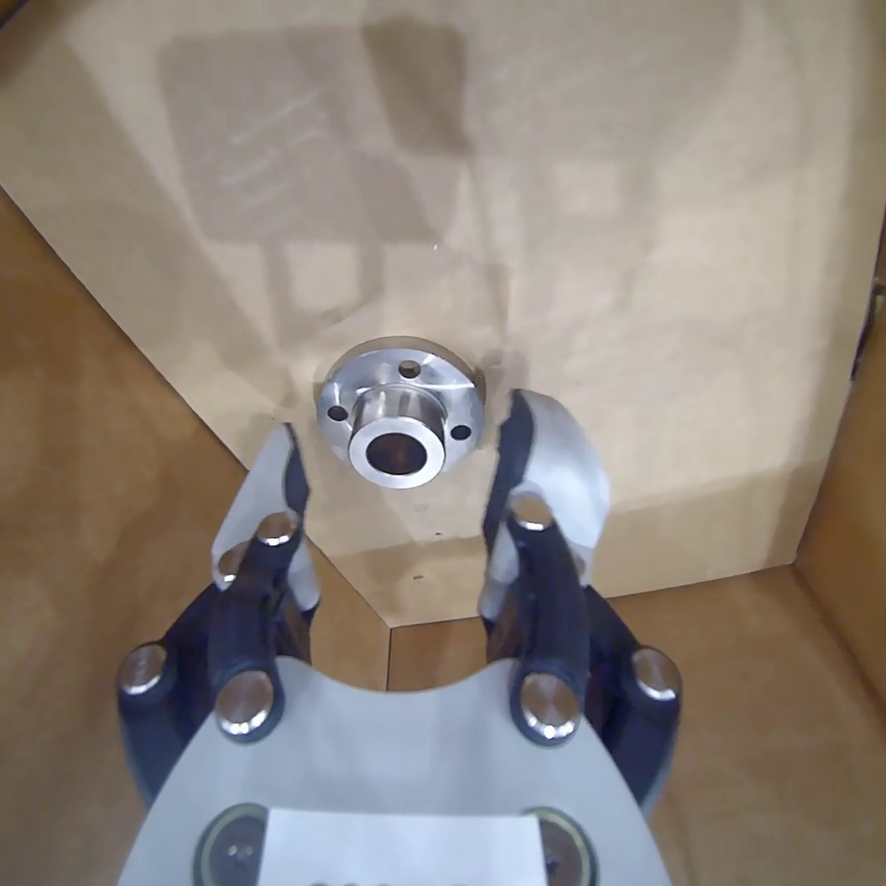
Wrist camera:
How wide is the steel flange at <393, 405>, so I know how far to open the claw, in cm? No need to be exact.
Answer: 5
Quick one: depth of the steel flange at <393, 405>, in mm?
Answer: 120
